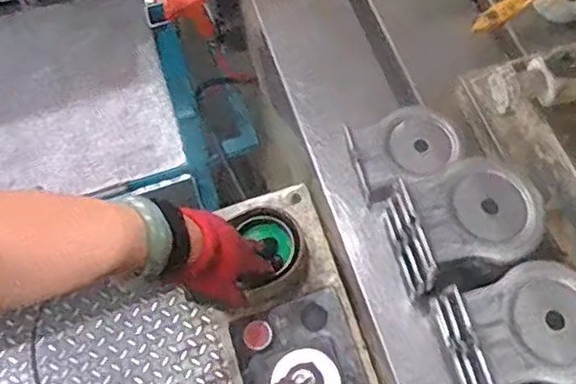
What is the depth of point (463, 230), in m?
0.555
